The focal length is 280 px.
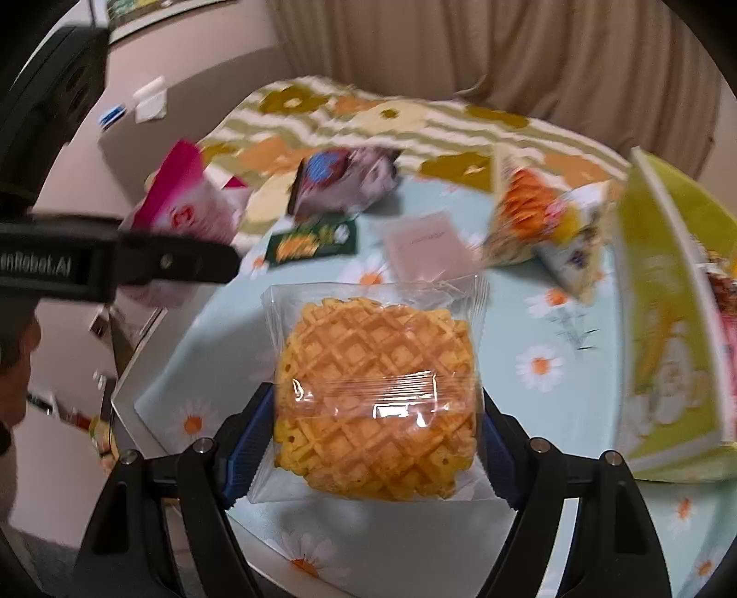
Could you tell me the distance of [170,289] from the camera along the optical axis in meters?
0.105

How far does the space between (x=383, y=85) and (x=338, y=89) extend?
287mm

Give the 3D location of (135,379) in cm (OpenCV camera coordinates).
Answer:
(-22.5, 6.3, 19.5)

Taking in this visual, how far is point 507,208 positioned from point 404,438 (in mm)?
208

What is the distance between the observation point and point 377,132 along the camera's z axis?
2.678 feet

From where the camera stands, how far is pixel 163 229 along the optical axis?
0.085 meters

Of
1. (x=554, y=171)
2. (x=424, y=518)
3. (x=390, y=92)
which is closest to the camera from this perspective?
(x=424, y=518)

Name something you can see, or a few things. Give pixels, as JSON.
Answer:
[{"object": "clear plastic wrapper", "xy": [376, 404]}]

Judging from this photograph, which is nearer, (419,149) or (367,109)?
(419,149)

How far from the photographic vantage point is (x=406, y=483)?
7.9cm

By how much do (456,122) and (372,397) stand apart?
1085mm

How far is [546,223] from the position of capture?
0.178 m

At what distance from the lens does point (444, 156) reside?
68.7 cm

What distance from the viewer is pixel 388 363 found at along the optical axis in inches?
3.82

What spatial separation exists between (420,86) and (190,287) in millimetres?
1528

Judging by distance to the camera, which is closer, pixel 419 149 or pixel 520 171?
pixel 520 171

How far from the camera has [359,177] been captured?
271 millimetres

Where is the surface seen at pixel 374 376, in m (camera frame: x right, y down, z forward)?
(0.002, 0.022, 0.095)
